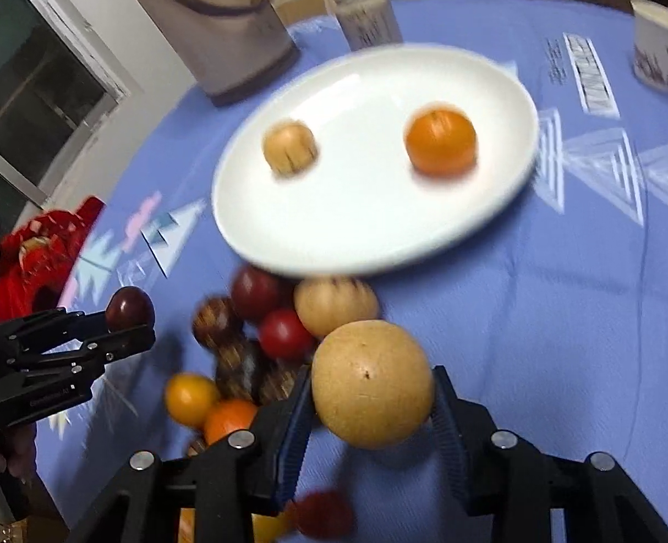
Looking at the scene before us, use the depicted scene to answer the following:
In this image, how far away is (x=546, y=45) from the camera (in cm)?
26.0

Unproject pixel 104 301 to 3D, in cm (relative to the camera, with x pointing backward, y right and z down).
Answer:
(-34.4, -28.3, 3.1)

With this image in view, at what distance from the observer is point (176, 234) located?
327 millimetres

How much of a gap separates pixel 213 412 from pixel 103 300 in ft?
0.920

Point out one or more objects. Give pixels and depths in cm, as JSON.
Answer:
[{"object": "tan fruit", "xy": [373, 384], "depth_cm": 9.6}]

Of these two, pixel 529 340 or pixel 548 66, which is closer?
pixel 529 340

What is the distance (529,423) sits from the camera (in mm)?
134

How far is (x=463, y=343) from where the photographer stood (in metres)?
0.168

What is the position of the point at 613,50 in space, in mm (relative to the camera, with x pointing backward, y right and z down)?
(-223, 307, -267)

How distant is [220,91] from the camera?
1.379 ft

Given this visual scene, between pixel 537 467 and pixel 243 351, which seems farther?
pixel 243 351

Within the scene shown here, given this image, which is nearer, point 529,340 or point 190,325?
point 529,340

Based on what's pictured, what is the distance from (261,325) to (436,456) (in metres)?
0.130

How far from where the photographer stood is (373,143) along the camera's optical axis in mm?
261

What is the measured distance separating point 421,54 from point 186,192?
0.953 feet

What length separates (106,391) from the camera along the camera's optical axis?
27.2 cm

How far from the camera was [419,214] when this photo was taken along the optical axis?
209 millimetres

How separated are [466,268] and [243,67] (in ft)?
1.308
